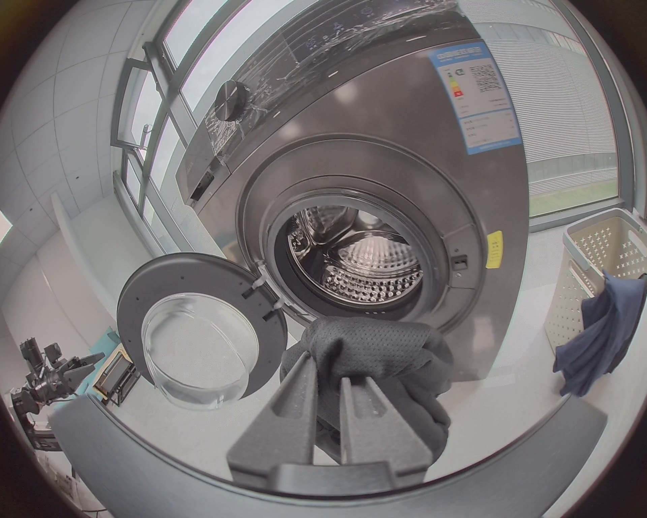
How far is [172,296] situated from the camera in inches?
11.89

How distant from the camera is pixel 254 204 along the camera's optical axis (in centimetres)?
28.8

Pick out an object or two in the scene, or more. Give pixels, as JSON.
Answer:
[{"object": "blue garment", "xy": [603, 331]}]

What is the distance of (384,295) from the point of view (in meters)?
0.44

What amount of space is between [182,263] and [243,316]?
0.18 meters

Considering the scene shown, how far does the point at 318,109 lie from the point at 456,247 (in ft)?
0.78

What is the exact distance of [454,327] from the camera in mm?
263

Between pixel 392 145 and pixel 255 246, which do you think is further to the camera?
pixel 255 246

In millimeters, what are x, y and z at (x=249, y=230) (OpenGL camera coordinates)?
(-148, 56, -333)

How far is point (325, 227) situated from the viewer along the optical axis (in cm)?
62.0

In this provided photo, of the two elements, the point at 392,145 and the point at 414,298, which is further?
the point at 414,298

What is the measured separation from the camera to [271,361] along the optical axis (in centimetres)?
42.9

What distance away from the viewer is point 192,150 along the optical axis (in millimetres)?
256

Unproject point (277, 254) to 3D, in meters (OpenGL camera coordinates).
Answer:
(-0.097, 0.007, -0.363)

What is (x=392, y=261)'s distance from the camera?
0.56 m

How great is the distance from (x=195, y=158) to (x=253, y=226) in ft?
0.60

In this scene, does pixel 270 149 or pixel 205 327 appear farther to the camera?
pixel 205 327

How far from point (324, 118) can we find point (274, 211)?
0.16 metres
